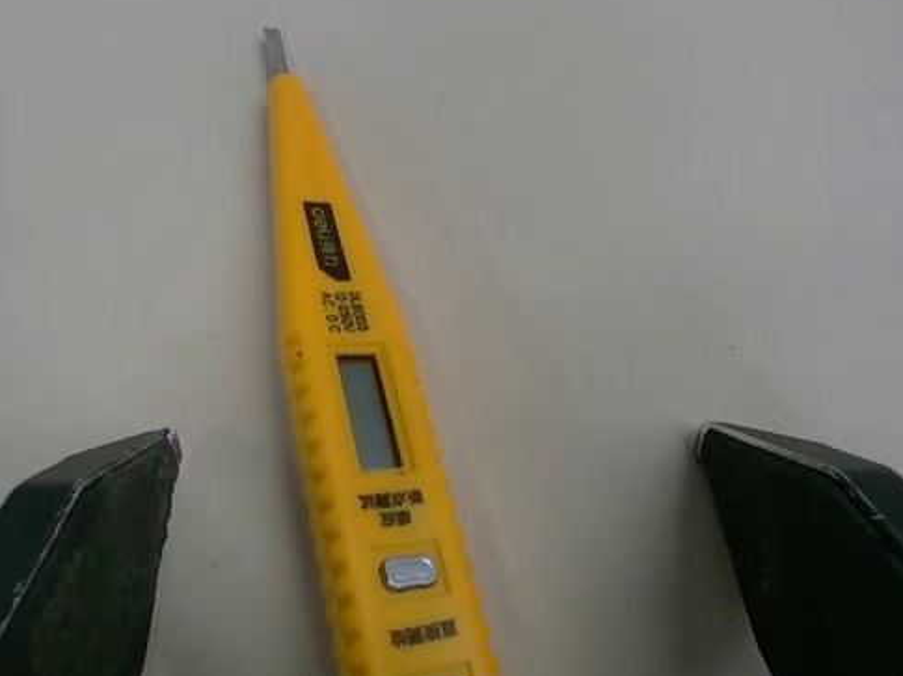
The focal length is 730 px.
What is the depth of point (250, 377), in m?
0.11
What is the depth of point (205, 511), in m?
0.10
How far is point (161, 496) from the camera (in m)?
0.09
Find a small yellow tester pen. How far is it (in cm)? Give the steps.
Location: (369, 457)
Edges: (295, 423), (423, 395)
Apparent span = sqrt((423 - 295)**2 + (423 - 395)**2) = 131 px
True span ~ 1.7 cm
Distance from the camera = focal length * true span / apparent span = 730 * 1.7 / 131 = 9.5 cm
